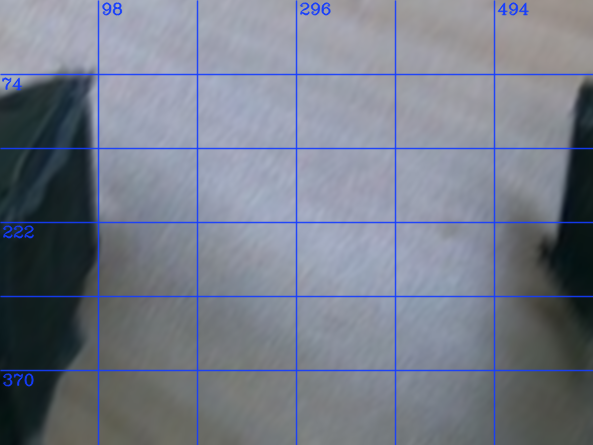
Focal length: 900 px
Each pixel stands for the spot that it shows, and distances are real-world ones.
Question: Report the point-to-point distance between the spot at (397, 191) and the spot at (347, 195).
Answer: about 0.6 centimetres

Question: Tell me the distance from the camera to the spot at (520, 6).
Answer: about 12.5 centimetres

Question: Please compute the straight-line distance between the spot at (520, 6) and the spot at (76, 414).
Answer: about 8.0 centimetres

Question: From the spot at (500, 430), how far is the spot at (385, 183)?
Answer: about 3.2 centimetres

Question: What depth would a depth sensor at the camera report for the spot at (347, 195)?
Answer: about 11.3 centimetres

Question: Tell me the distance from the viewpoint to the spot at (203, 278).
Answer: about 10.8 centimetres

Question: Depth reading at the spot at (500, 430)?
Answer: about 10.3 centimetres

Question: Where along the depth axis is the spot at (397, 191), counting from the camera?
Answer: about 11.3 centimetres

